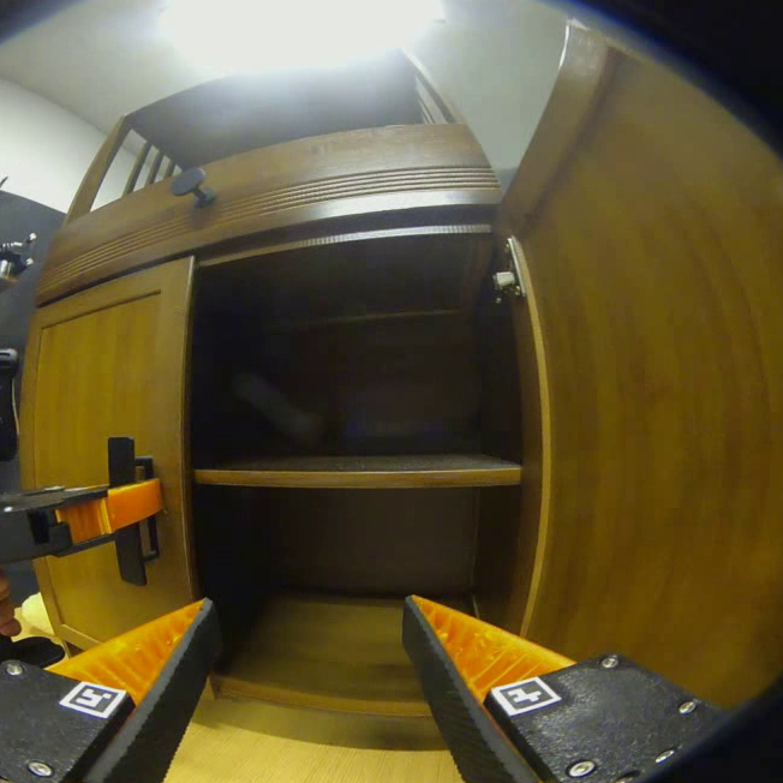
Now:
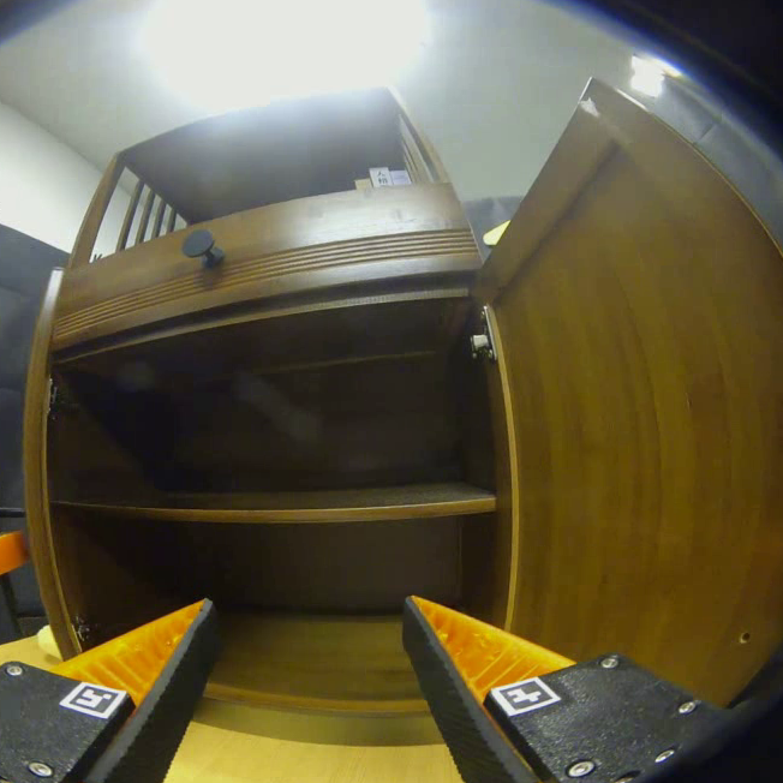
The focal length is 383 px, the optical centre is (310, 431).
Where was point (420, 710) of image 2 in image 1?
[423, 709]
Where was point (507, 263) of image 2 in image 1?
[531, 186]
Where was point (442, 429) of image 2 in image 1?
[464, 393]
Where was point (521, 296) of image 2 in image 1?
[549, 221]
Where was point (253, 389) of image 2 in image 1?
[263, 348]
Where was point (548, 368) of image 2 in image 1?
[588, 297]
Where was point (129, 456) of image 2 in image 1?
hidden
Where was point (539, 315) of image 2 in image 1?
[574, 235]
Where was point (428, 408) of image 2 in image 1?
[449, 371]
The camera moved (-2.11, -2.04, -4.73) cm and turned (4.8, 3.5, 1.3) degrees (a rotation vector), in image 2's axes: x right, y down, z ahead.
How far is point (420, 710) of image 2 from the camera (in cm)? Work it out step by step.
Same point in image 1: (423, 709)
Lens distortion: too large to triangulate
Depth by eye ~ 29.8 cm
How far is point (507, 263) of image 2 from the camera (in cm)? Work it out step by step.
Same point in image 1: (531, 186)
Lens distortion: too large to triangulate
Depth by eye ~ 22.0 cm
